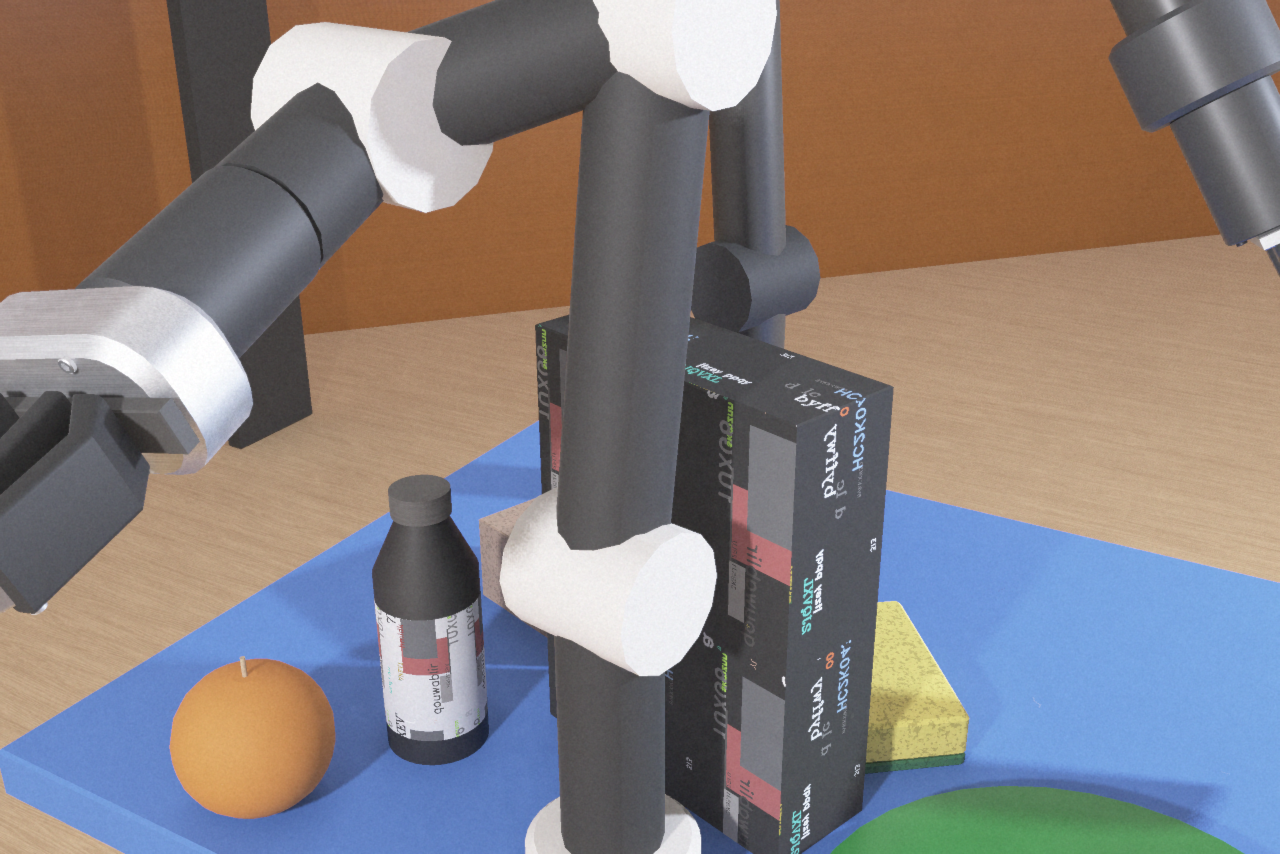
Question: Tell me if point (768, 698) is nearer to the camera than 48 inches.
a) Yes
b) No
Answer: a

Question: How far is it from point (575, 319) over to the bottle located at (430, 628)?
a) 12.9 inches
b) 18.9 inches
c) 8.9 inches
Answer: c

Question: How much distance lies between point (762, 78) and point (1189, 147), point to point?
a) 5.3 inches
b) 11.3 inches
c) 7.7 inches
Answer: b

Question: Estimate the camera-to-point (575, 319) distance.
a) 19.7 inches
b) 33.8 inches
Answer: a

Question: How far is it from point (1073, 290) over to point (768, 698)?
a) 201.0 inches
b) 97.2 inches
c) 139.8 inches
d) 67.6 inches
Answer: c

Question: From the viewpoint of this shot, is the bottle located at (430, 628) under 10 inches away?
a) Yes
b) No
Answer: b

